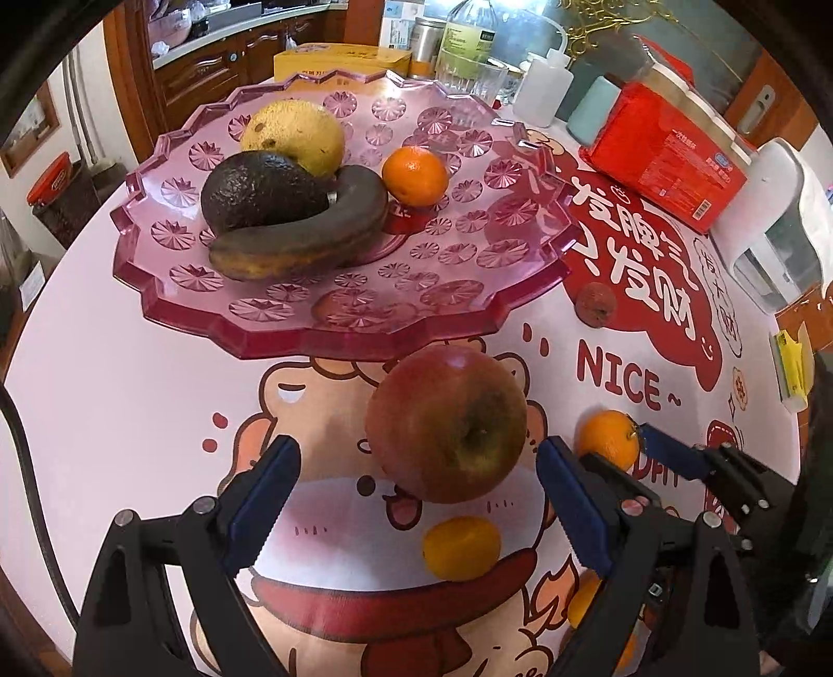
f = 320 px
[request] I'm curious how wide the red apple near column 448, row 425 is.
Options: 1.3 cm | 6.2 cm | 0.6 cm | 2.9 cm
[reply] 6.2 cm
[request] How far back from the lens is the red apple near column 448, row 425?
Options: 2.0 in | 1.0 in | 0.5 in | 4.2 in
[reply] 4.2 in
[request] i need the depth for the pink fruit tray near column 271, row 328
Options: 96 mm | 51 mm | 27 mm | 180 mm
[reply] 96 mm
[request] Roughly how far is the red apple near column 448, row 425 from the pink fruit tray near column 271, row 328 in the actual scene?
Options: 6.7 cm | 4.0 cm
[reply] 6.7 cm
